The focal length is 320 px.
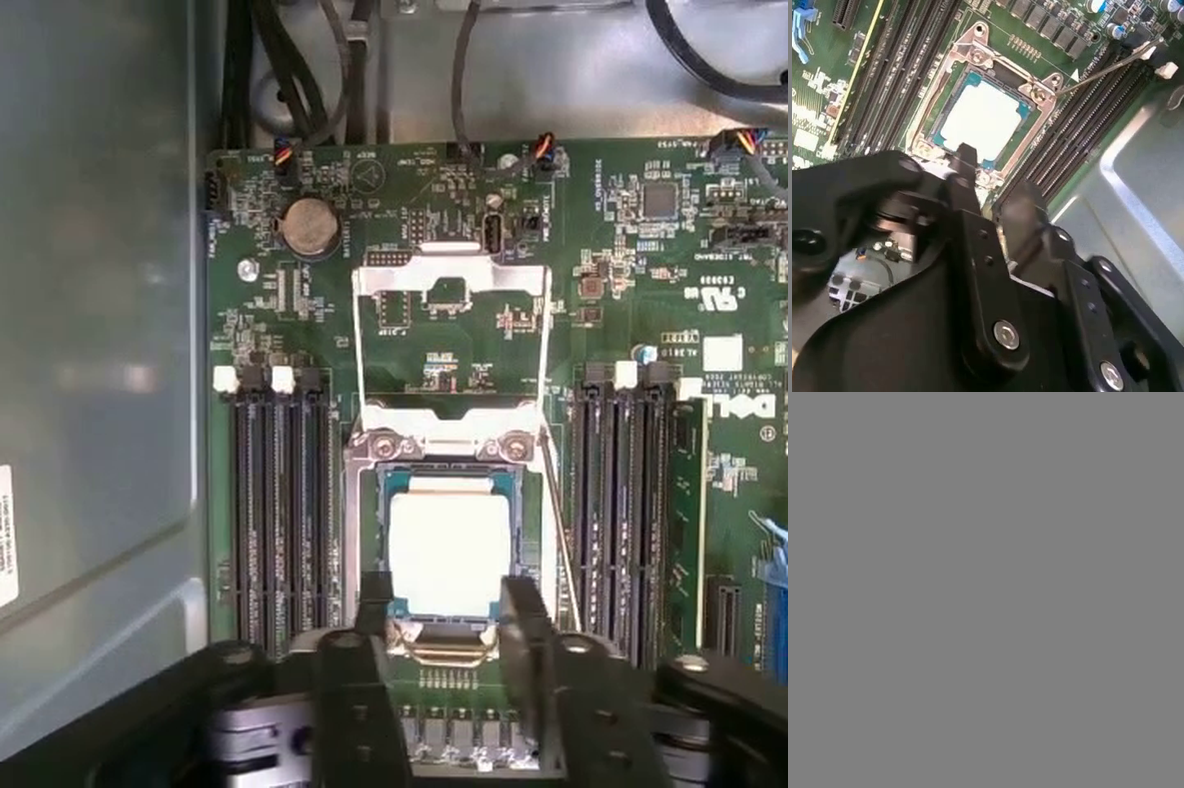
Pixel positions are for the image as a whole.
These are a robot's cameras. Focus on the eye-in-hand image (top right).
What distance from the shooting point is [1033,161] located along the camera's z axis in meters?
0.232

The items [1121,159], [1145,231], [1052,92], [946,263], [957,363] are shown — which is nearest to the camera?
[957,363]

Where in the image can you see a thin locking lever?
[1101,75]

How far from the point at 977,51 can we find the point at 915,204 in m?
0.122

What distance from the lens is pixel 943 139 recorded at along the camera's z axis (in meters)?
0.213

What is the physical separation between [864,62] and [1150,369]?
0.195 meters

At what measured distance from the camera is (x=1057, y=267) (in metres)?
0.099

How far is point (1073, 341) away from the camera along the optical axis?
75mm

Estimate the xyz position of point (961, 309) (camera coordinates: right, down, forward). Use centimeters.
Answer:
(-0.6, 2.4, 7.0)

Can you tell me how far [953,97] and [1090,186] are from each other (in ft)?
0.378

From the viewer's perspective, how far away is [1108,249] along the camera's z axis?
198 millimetres

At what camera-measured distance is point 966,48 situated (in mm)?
187

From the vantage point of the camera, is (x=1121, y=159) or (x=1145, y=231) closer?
(x=1145, y=231)

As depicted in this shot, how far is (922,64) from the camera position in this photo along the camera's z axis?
0.621ft

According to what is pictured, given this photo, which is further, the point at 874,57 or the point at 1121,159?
the point at 1121,159

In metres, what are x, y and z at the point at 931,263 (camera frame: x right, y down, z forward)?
(-0.014, 0.017, 0.083)

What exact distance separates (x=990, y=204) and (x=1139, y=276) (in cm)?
11.8

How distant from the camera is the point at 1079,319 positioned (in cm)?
7.9
